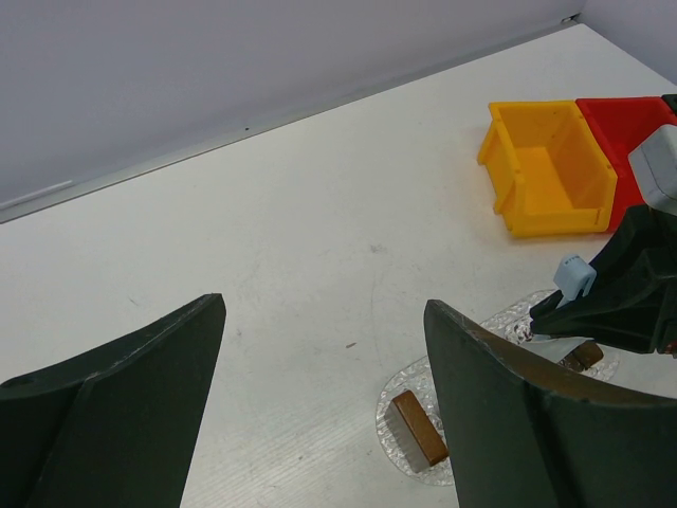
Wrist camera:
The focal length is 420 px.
pixel column 559, row 342 z-depth (centimeters): 33
distance pixel column 528, row 78 to pixel column 575, row 152 (centimeters): 23
camera-to-pixel column 151, row 225 distance (centimeters): 53
pixel column 93, row 188 depth (centimeters): 57
front-most of pixel column 578, row 185, pixel column 528, row 78: pixel column 578, row 185
pixel column 578, row 185 / pixel column 93, row 188 distance (centimeters): 65
